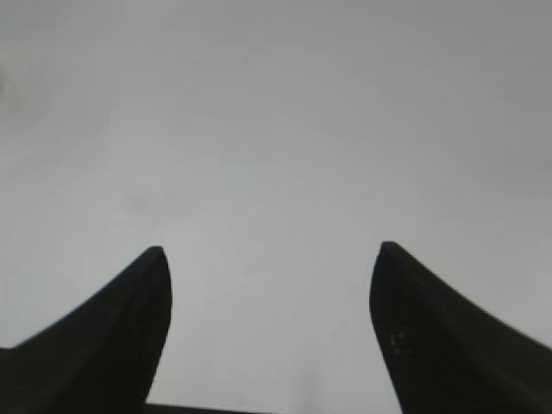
Which lies at the greater depth: the surface at (107, 374) or the surface at (338, 61)? surface at (338, 61)
Looking at this photo, is the surface at (494, 143) farther from the camera than the surface at (18, 291)? Yes.
how far away is the surface at (275, 233) from the camera in this shot
Use mm. Digits only. 325
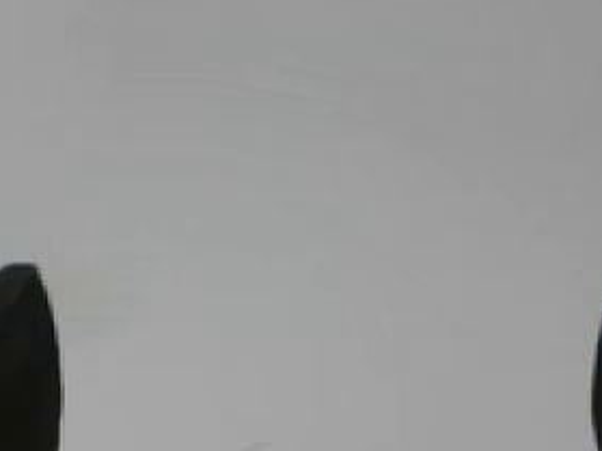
how far away is the surface at (378, 167) from the camera in this shot
Use mm. Digits only. 387
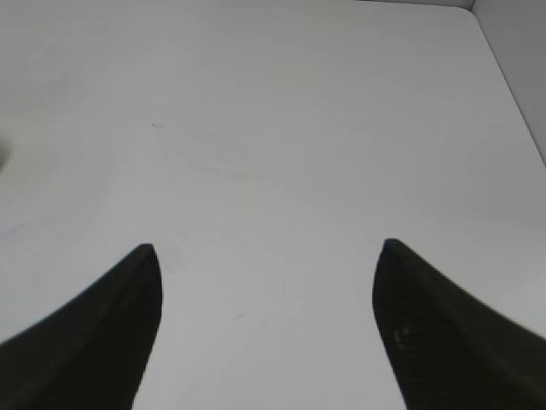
how far away is the surface at (438, 231) from the camera in this shot
Use mm. Digits only. 377
